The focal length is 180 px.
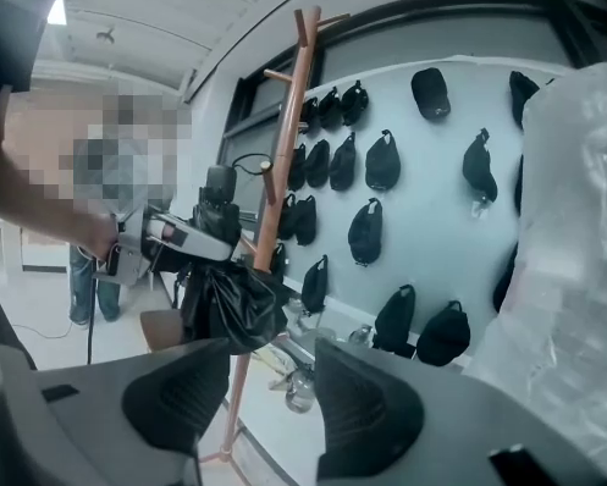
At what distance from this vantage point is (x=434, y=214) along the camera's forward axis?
63.6cm

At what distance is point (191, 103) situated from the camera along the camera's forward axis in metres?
1.917

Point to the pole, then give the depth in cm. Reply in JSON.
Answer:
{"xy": [277, 167], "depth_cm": 34.3}

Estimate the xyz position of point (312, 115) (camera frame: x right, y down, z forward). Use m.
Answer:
(0.071, -0.749, 0.981)

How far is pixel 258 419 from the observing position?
0.654 m

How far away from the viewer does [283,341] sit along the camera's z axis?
1.053 m

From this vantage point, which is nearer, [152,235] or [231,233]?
[152,235]

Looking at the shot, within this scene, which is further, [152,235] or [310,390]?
[310,390]

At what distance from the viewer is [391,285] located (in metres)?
0.718

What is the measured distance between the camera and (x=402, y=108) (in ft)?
2.317

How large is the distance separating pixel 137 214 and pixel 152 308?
6.460 feet

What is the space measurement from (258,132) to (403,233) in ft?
4.111

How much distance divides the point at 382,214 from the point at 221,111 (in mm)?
1851

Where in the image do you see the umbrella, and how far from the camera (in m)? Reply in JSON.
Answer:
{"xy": [233, 303], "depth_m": 0.203}

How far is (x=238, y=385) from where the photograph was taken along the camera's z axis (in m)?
0.387

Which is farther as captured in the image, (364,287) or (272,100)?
(272,100)

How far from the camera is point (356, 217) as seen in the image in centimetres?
78.2

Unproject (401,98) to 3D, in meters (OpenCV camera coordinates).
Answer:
(0.472, -0.659, 0.705)

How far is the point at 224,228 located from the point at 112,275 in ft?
0.509
